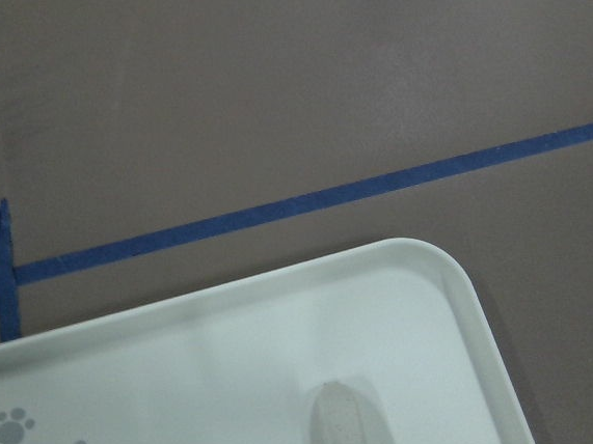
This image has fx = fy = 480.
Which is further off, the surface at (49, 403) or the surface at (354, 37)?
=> Farther: the surface at (354, 37)
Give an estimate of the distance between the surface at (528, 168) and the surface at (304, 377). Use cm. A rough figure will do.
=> I get 16 cm.
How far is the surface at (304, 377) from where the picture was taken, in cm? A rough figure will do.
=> Around 22 cm.
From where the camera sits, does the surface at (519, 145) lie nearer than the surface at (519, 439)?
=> No.
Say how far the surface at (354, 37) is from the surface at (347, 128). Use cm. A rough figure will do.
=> About 6 cm.
